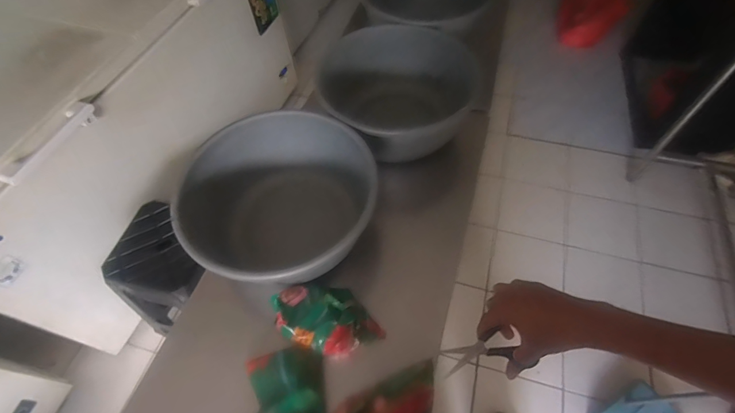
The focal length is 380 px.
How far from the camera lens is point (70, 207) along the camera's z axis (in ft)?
3.735

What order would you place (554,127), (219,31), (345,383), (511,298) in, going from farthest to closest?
(554,127) → (219,31) → (345,383) → (511,298)

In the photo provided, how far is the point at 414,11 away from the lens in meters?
1.269

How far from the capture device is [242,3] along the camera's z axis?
1.636 meters

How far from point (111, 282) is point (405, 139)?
0.939 m

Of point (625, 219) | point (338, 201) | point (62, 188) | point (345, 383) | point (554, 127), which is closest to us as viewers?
point (345, 383)

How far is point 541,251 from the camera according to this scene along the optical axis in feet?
5.562

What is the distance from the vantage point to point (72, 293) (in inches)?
48.64

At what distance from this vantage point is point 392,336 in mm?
755

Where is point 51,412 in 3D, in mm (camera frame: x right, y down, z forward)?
(-1093, 713, 1318)

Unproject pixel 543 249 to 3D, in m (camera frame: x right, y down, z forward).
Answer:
(0.780, 0.188, 1.698)

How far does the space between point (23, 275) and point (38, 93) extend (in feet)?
1.800

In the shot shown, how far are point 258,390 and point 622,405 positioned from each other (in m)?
1.342

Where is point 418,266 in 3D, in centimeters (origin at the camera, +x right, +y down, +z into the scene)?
(10.5, 12.5, 79.6)

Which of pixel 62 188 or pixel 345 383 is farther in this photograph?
pixel 62 188

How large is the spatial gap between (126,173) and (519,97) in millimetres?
1832

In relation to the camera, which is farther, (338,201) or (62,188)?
(62,188)

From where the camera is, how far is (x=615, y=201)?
178.4cm

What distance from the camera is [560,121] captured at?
6.649 feet

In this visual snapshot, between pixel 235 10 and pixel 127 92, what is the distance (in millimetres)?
629

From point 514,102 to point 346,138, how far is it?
1573mm

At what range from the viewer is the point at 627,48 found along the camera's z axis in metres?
2.087

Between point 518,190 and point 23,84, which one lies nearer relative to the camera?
point 23,84
